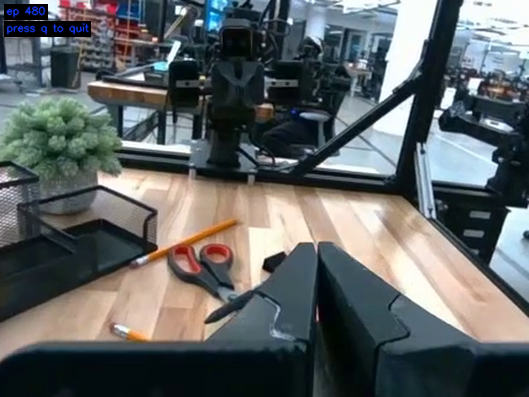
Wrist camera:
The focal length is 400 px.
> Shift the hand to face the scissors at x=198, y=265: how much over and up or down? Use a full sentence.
You point straight at the scissors at x=198, y=265 after moving 11.0 centimetres left and 17.1 centimetres down.
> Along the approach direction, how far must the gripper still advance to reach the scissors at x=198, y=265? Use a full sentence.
Projected onto the approach axis, the distance from the fingertips to the scissors at x=198, y=265 comes to 29.4 centimetres.
